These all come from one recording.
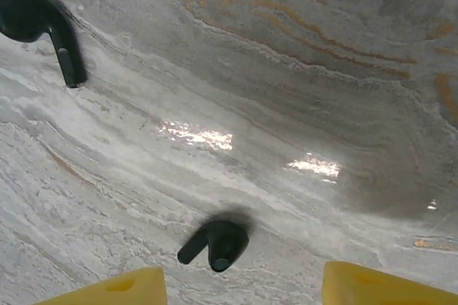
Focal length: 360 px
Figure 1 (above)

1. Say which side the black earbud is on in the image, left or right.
left
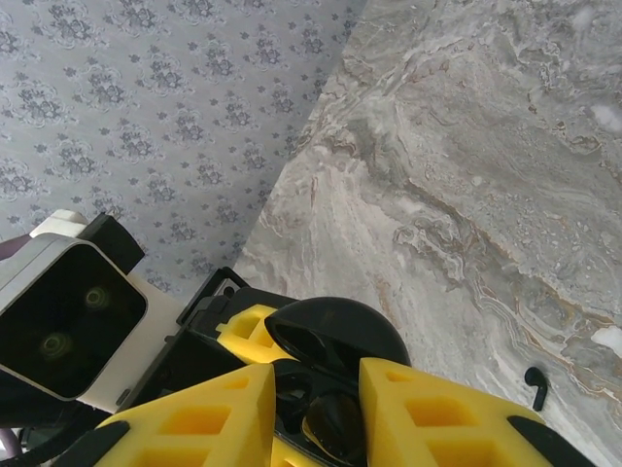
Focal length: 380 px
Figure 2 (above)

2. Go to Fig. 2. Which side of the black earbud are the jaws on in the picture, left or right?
left
